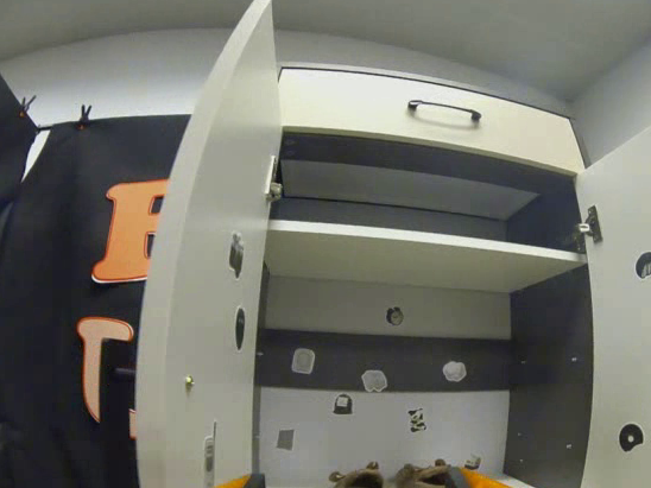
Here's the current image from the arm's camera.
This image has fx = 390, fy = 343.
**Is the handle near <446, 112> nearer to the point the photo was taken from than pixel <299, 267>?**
Yes.

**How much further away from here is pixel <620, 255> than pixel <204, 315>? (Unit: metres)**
0.201m.

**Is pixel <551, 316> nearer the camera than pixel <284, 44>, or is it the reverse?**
Pixel <551, 316>.

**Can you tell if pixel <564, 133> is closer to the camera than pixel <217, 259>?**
No.

